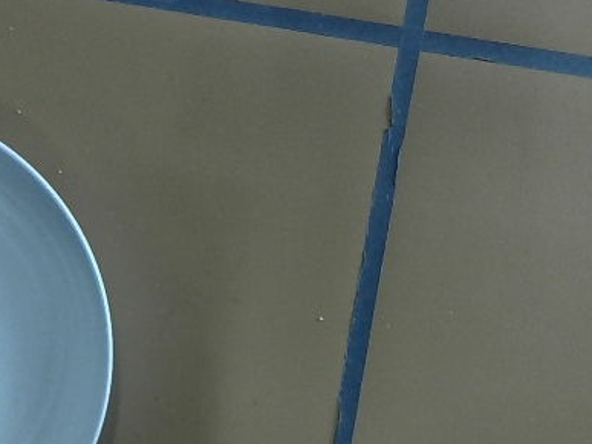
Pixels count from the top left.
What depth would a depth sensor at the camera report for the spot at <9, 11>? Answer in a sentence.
I'd say 33.5 cm.
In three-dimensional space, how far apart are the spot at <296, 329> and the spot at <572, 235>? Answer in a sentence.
It's about 14.1 cm.
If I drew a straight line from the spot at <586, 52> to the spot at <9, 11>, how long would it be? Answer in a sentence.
That's roughly 27.7 cm.
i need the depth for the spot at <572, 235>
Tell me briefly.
Looks like 34.4 cm.
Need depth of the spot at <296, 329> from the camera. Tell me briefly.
Approximately 34.2 cm.
